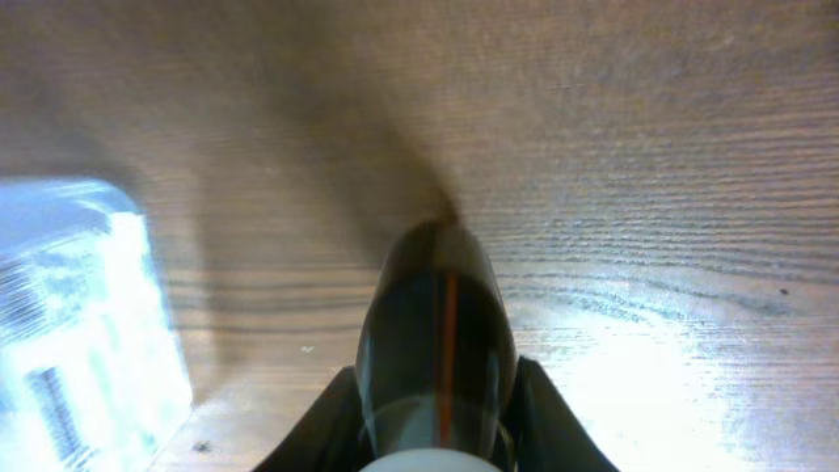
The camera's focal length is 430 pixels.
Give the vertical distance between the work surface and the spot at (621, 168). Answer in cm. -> 0.0cm
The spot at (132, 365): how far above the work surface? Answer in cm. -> 3.0cm
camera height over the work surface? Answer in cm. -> 15.0cm
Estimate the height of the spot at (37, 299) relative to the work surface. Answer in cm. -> 5.5cm
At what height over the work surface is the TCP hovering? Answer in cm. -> 7.0cm
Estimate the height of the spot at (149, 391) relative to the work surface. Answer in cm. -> 2.6cm
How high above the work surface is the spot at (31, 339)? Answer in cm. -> 6.1cm
